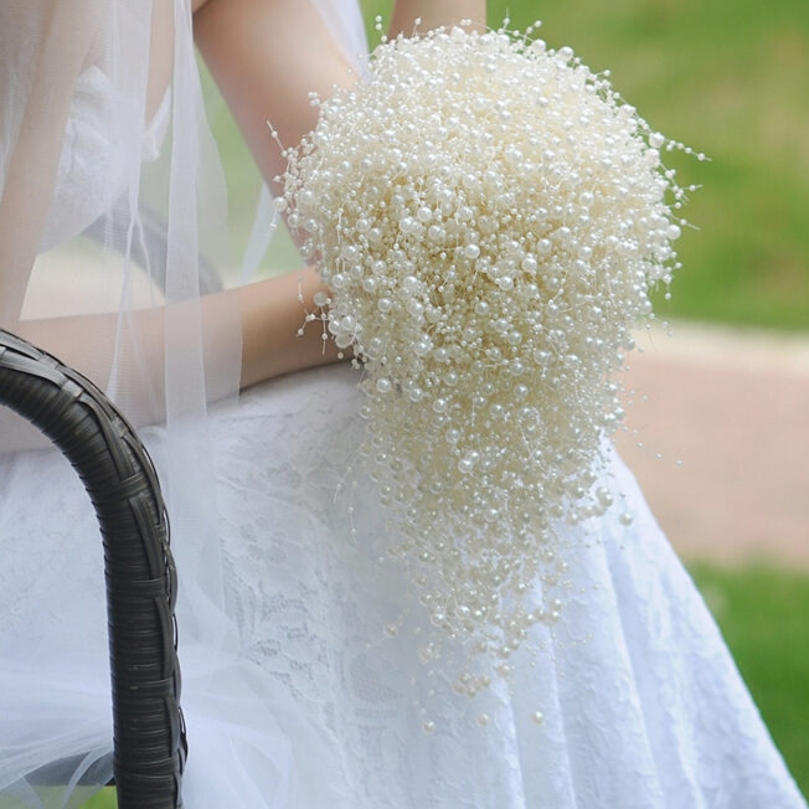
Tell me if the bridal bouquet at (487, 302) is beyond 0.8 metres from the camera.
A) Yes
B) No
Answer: A
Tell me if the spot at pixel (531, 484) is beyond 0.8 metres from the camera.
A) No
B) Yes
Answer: B
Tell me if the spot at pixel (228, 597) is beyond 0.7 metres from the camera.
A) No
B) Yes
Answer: B
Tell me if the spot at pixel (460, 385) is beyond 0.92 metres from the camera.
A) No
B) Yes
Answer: B
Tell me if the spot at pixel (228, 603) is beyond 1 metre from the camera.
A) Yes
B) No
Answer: A
